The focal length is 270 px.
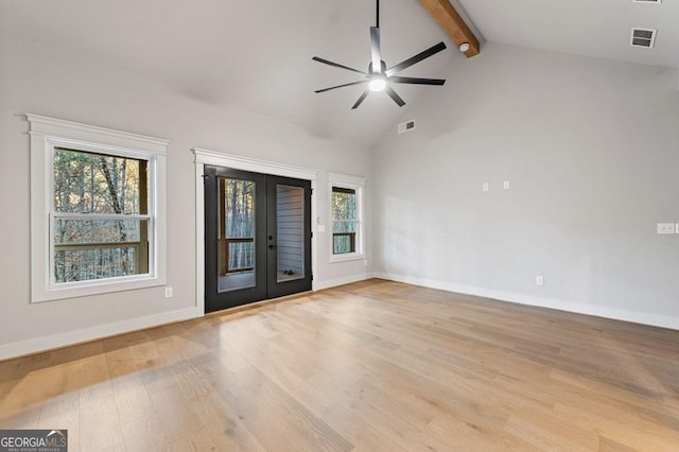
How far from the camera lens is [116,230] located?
344 centimetres

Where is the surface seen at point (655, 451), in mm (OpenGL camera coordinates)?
(1788, -1277, -1557)

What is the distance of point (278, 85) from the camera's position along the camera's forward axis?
14.0 feet

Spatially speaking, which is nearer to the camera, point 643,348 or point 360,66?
point 643,348

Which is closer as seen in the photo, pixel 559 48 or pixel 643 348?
pixel 643 348

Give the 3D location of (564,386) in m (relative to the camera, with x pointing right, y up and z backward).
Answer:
(1.80, -1.28, -2.19)

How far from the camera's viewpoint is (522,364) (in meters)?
2.55

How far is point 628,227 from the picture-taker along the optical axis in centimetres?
371

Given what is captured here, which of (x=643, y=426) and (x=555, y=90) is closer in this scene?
(x=643, y=426)

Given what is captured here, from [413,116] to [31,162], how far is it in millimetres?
5928

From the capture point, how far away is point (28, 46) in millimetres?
2801

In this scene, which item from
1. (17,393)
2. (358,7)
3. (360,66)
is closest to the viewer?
(17,393)

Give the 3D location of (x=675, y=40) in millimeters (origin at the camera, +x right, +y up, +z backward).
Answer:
(3578, 1973, -2928)

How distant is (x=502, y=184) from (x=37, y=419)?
6003 mm

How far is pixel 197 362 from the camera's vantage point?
8.50 feet

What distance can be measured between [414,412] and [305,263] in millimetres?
3694

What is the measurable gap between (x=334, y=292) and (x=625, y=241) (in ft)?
14.5

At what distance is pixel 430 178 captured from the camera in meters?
5.68

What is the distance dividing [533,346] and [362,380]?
198cm

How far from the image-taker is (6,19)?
104 inches

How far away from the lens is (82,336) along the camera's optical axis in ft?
10.0

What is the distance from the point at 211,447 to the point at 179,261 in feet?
9.07

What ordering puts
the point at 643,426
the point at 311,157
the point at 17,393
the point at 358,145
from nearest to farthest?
the point at 643,426
the point at 17,393
the point at 311,157
the point at 358,145
